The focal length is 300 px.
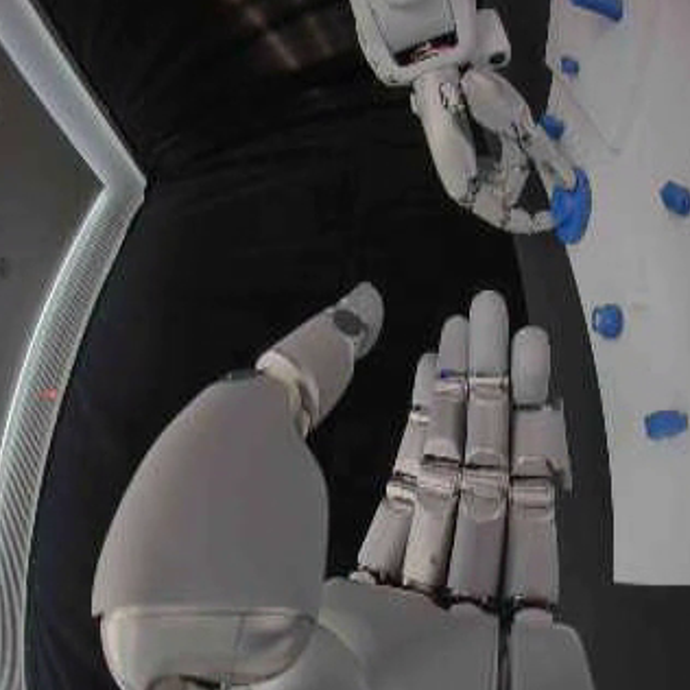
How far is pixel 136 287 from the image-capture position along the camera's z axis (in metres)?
1.081

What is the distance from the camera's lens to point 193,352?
833 millimetres

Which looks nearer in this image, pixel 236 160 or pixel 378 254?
pixel 378 254

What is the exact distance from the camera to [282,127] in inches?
49.90

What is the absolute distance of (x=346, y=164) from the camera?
102.3 centimetres

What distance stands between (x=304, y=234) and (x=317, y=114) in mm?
634

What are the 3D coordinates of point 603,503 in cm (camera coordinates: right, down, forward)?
(22.7, 9.8, 18.3)

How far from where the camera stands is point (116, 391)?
86.2cm

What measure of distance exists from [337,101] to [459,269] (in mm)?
902

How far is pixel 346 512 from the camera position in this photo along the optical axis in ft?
1.793

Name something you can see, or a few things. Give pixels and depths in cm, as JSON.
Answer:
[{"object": "gear", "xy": [573, 215], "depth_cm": 21.7}]

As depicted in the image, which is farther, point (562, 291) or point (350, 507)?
point (350, 507)

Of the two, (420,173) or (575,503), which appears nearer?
(575,503)

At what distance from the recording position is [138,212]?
139.0 centimetres

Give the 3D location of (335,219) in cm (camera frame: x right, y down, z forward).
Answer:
(-3.0, -31.4, 90.8)

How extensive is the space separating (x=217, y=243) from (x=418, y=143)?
2.553ft

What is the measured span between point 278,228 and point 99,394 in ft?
2.703

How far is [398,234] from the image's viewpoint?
0.821 meters
